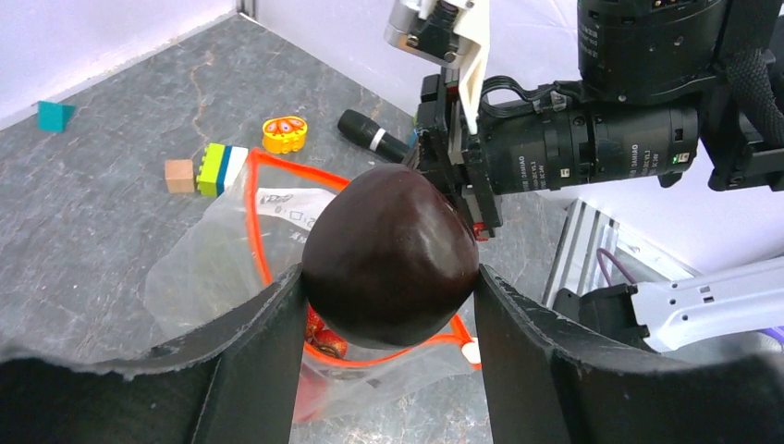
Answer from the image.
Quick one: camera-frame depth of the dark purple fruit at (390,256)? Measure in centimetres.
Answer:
It's about 12 centimetres away.
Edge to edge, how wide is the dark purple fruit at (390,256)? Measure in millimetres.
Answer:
Roughly 57 millimetres.
